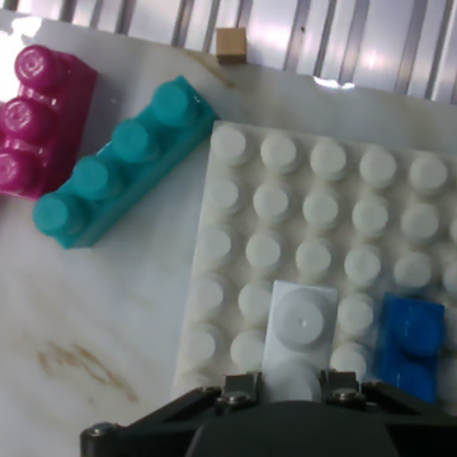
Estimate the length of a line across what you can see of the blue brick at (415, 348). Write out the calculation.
Actual size ≈ 3.7 cm
Edge pixels: (377, 343), (440, 352)
Apparent size = √((440 − 377)² + (352 − 343)²) = 64 px
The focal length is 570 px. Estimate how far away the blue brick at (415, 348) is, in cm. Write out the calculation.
Depth = focal length × actual size / apparent size = 570 × 3.7 / 64 = 33.0 cm
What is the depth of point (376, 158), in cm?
35.9
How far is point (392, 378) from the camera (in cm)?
32.7
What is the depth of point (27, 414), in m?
0.396
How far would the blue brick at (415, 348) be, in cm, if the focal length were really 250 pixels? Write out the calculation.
Depth = focal length × actual size / apparent size = 250 × 3.7 / 64 = 14.5 cm
